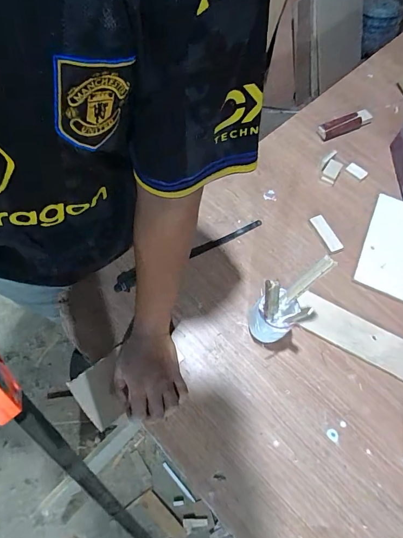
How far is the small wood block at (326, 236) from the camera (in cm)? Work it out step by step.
Opposite edges: (314, 216), (338, 252)
Physical size ≈ 8.3 cm
Size in pixels = √((338 - 314)² + (252 - 216)²) = 43 px
Focal length ≈ 360 px
Distance from the camera = focal length · physical size / size in pixels = 360 · 8.3 / 43 = 69.5 cm
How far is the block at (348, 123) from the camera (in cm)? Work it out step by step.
Opposite edges: (318, 134), (371, 114)
Physical size ≈ 12.7 cm
Size in pixels = √((371 - 318)² + (134 - 114)²) = 57 px
Distance from the camera = focal length · physical size / size in pixels = 360 · 12.7 / 57 = 80.2 cm
